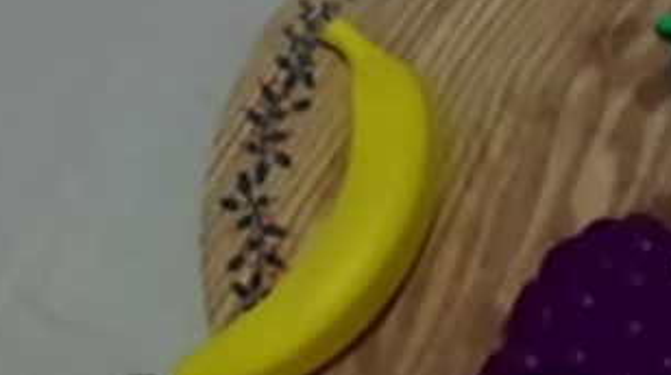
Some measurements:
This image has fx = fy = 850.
[request] Estimate the distance from the camera to the banana at pixel x=332, y=234.
[reply] About 296 millimetres.
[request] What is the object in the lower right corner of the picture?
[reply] It looks like a toy bunch of grapes.
[request] Between the banana at pixel x=332, y=234 and the spot at x=626, y=1, how far is it?
[reply] About 159 millimetres.
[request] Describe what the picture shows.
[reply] A yellow toy banana and a purple, bumpy toy that looks like a bunch of grapes lie on a round-edged wooden board with a dark leafy pattern, on a grey surface.
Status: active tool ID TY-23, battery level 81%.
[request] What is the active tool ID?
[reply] The active tool ID is TY-23.
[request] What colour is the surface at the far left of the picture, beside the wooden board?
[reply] The surface is grey.
